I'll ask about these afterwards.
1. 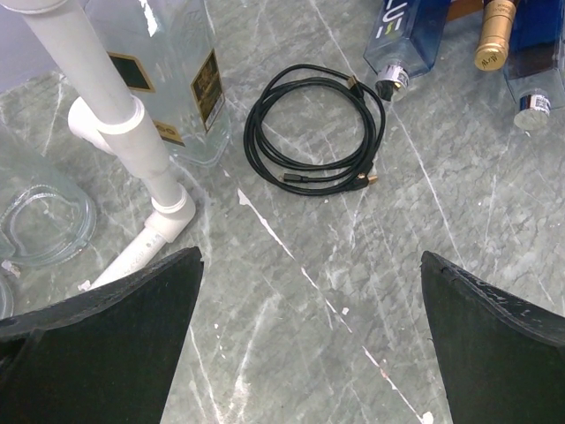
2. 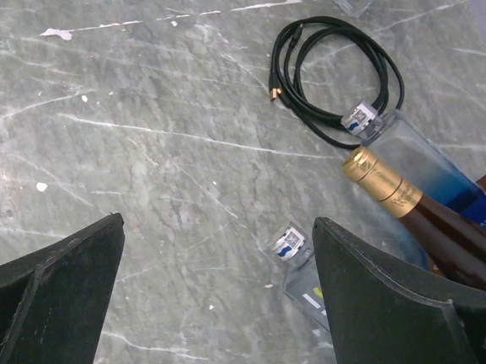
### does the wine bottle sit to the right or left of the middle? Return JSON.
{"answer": "right"}

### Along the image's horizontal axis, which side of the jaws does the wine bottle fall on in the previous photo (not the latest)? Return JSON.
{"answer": "right"}

